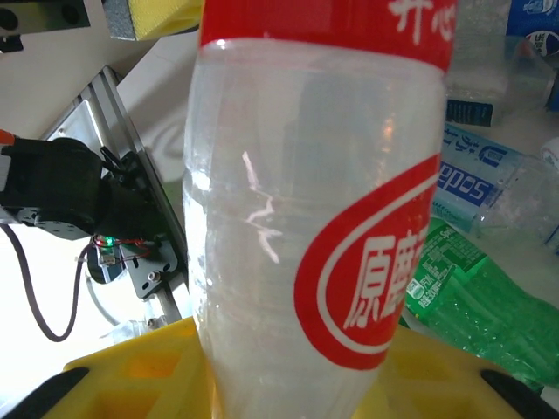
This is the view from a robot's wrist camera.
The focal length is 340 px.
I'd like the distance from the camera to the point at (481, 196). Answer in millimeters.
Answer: 211 millimeters
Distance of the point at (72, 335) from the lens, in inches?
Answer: 17.3 inches
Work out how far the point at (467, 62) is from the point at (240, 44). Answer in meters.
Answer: 0.263 meters
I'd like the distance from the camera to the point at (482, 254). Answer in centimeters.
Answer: 21.3 centimeters
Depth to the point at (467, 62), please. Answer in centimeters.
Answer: 25.1 centimeters
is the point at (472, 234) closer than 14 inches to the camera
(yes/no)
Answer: yes
